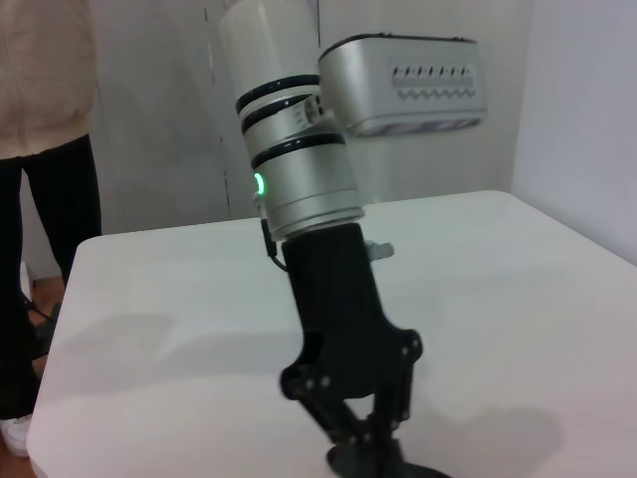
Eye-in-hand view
Which is nearer to us in this shot, the surface at (161, 327) or the person? Reply in plain English. -> The surface at (161, 327) is closer to the camera.
